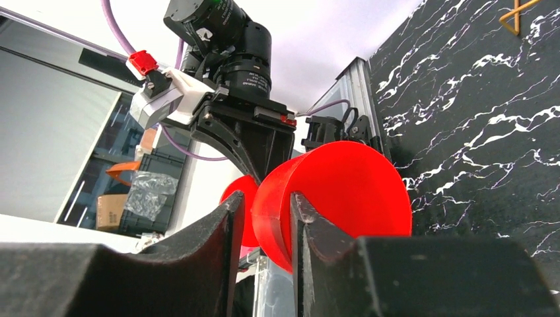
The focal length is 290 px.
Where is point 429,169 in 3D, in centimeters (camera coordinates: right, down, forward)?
(24.5, 1.3, 46.7)

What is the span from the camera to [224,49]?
30.7cm

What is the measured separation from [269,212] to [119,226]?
2.374m

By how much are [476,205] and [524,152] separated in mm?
86

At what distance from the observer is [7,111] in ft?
8.190

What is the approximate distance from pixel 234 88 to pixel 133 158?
289.8cm

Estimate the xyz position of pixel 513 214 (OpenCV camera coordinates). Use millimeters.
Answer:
(281, 65, 342)

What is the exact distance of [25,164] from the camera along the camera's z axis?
2.402 m

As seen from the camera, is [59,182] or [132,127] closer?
[59,182]

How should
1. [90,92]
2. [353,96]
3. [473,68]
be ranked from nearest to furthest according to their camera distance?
[473,68], [353,96], [90,92]

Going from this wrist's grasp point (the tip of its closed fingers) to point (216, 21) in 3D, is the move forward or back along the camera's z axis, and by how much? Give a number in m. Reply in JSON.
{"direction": "forward", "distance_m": 0.126}

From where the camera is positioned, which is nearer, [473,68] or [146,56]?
[146,56]

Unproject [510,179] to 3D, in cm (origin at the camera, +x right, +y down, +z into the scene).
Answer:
(28.9, 2.3, 35.7)

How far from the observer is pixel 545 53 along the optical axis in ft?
1.193

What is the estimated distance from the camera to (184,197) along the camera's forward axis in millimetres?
2322

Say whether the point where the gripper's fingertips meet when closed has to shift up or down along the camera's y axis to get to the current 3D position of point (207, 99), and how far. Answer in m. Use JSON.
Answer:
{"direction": "up", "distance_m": 0.078}

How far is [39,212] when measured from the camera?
2.321 m

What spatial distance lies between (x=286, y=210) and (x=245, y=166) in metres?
0.161

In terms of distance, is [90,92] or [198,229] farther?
[90,92]

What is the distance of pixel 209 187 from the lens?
7.966ft

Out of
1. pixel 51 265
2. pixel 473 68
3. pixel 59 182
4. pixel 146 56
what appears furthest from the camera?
pixel 59 182

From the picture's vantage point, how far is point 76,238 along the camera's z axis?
2007 millimetres

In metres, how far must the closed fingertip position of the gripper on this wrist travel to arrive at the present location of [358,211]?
0.056

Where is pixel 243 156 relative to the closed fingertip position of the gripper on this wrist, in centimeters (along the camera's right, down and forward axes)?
(-3.0, -2.3, 14.1)

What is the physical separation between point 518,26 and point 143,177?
2.374 m

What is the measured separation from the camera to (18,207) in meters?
2.277

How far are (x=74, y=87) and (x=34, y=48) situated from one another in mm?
537
